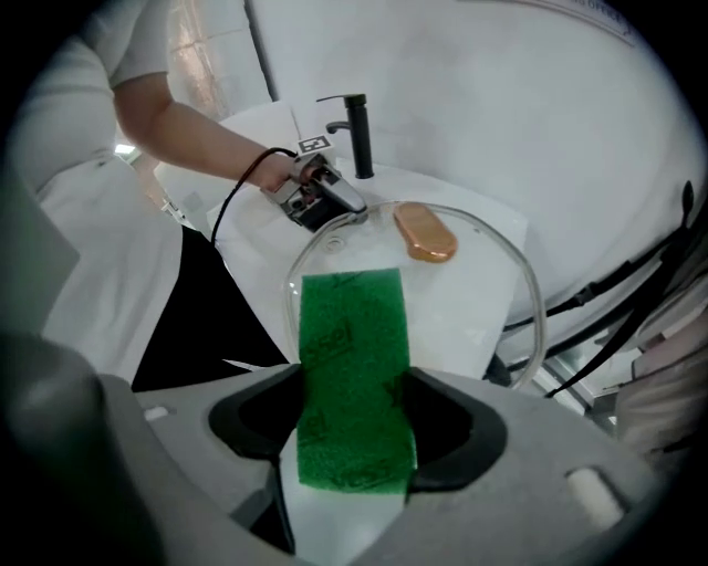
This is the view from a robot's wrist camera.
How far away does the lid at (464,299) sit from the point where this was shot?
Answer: roughly 0.174 m
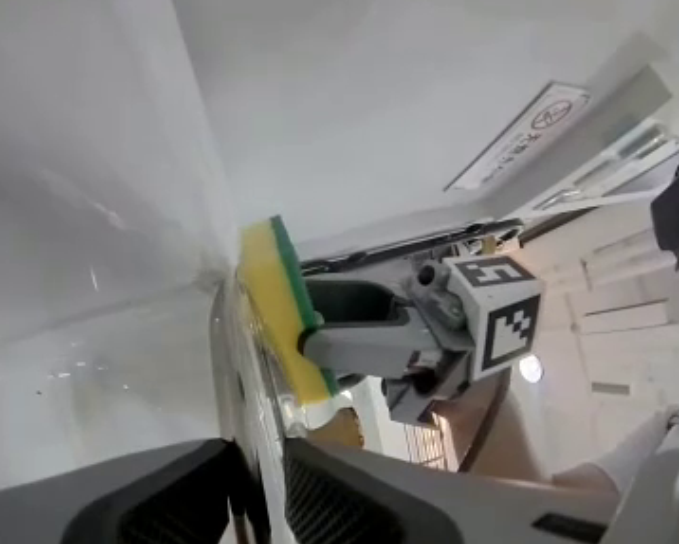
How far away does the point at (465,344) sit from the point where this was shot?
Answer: roughly 0.196 m
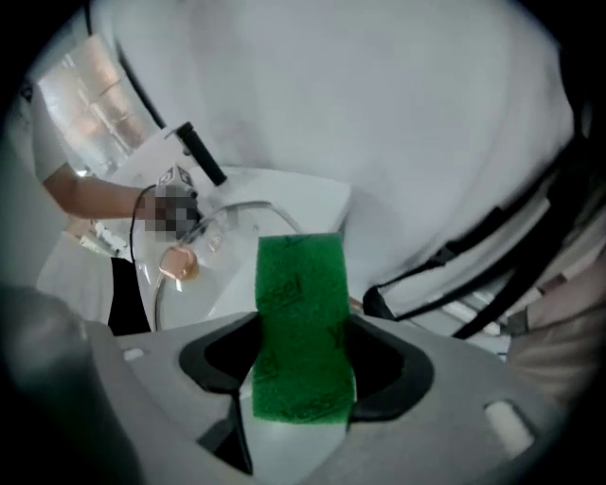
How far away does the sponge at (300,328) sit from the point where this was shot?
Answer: roughly 0.097 m
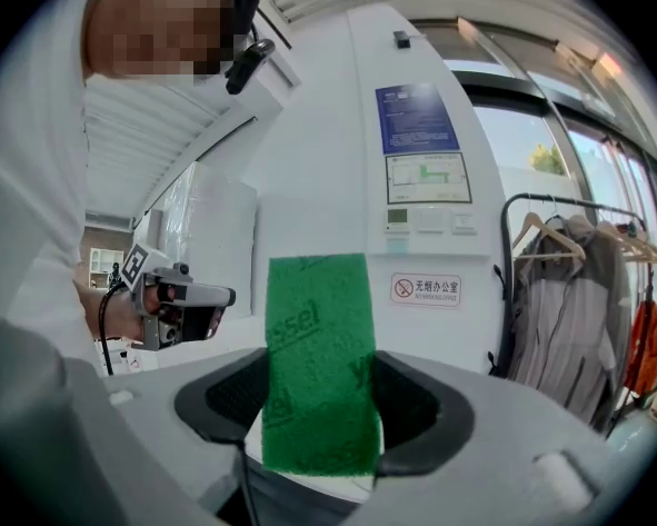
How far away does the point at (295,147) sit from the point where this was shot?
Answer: roughly 0.823 m
